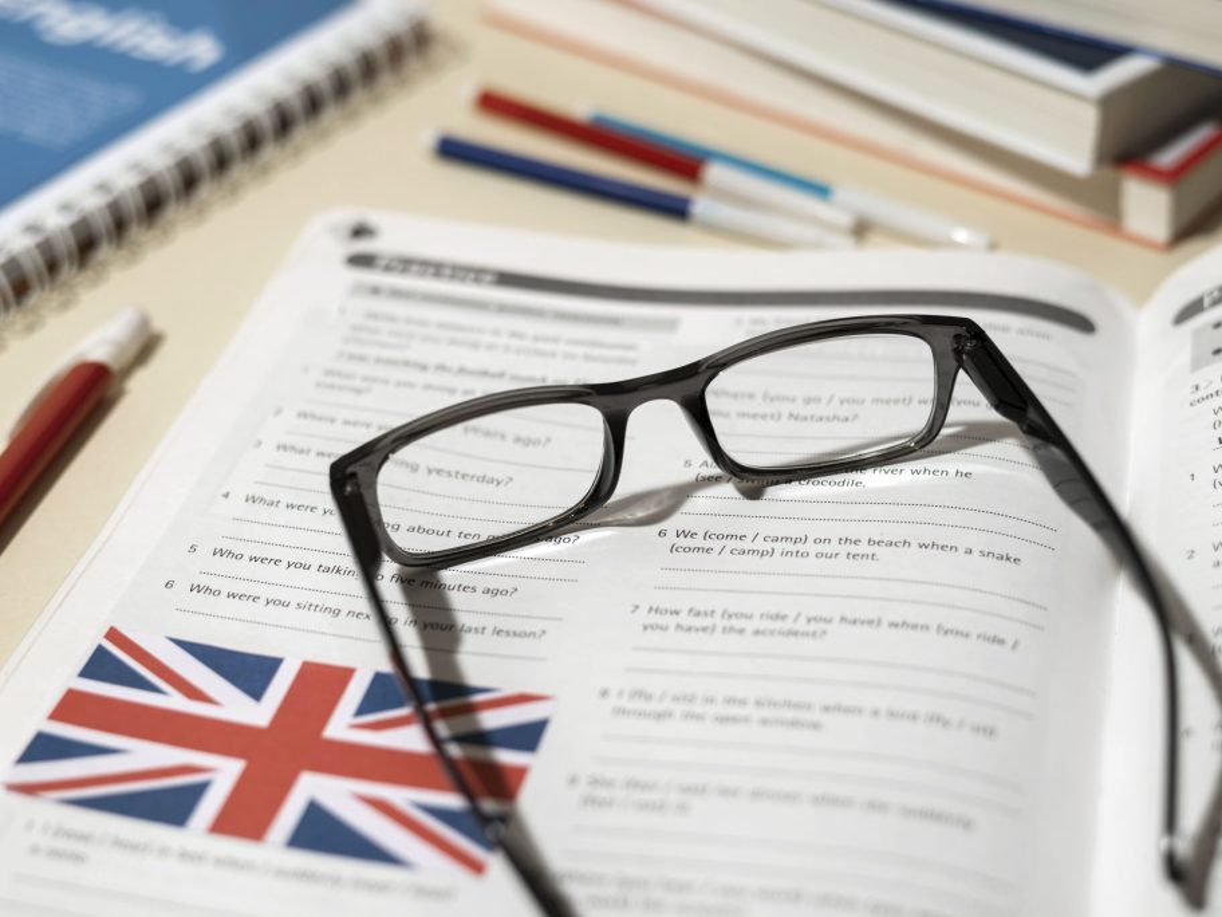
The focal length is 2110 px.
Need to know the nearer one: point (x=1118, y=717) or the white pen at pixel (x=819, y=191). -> Point (x=1118, y=717).
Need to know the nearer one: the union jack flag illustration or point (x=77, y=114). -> The union jack flag illustration.
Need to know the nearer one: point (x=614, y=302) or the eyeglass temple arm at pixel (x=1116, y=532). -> The eyeglass temple arm at pixel (x=1116, y=532).
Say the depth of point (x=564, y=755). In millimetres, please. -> 397mm.
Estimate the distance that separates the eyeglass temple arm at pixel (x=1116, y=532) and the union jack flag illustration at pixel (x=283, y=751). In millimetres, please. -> 172mm.
